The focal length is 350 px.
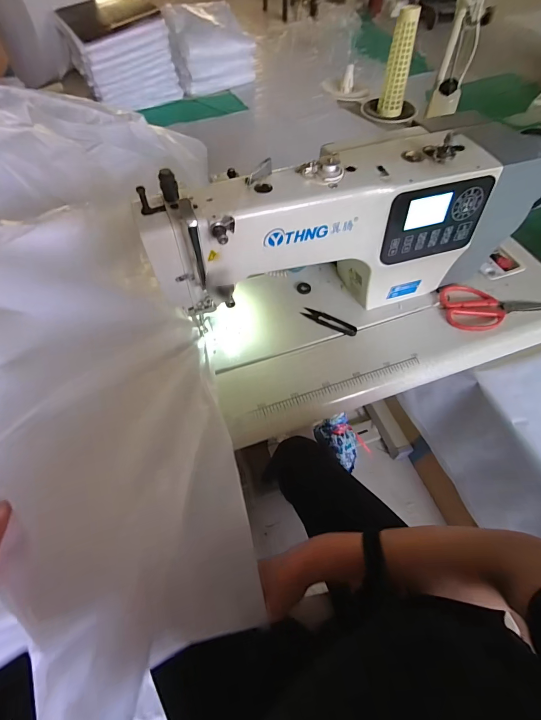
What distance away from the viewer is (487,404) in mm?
798

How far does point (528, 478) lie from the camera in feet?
2.440

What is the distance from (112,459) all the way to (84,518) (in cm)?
6.9

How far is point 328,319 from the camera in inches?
23.33

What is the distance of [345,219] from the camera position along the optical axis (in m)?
0.441

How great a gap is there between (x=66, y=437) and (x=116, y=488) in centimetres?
9.5

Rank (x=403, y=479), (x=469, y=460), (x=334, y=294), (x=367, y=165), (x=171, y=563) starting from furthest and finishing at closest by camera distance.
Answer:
(x=403, y=479) → (x=469, y=460) → (x=334, y=294) → (x=367, y=165) → (x=171, y=563)

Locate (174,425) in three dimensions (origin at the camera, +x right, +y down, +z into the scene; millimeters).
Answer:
(-126, 85, 464)

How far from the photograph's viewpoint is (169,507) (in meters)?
0.416

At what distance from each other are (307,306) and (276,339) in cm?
8.0

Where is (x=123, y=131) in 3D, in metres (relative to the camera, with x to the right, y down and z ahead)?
(-0.423, -0.658, 1.015)

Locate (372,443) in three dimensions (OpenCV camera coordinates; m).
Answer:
(0.360, 0.297, 1.260)

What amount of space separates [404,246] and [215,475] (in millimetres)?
397

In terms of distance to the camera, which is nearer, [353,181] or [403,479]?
[353,181]

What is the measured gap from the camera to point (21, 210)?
0.824 m

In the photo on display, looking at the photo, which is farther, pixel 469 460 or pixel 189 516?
pixel 469 460

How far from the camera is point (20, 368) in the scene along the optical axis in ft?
1.695

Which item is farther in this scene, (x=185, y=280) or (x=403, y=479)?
(x=403, y=479)

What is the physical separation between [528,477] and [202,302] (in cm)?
75.2

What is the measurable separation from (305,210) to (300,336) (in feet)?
0.732

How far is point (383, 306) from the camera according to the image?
2.004ft

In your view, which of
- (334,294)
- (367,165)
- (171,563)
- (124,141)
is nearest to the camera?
(171,563)

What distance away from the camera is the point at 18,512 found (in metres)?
0.413
